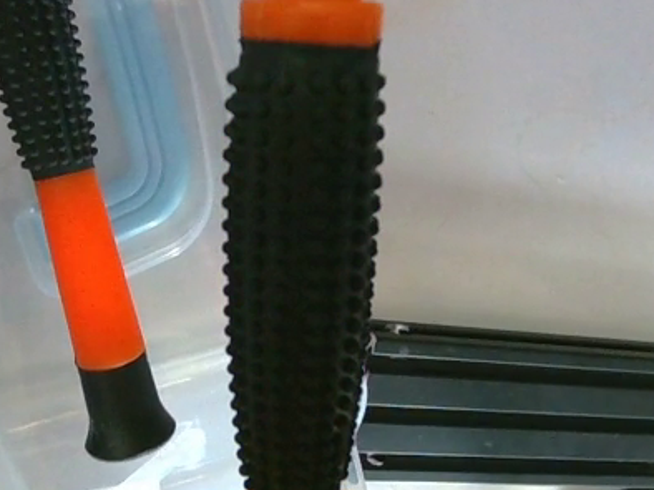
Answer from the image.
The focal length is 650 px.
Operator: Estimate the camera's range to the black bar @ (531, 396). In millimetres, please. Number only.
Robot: 255
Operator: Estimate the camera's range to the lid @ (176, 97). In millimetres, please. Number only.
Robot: 209
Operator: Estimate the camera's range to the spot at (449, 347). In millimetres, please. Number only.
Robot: 244
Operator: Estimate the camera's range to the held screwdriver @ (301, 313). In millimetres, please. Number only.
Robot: 63
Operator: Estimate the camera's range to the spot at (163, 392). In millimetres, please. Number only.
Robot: 235
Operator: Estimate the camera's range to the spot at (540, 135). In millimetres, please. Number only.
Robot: 245
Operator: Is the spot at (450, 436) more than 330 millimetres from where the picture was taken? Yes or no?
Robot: no
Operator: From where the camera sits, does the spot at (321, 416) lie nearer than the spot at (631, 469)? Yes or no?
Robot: yes
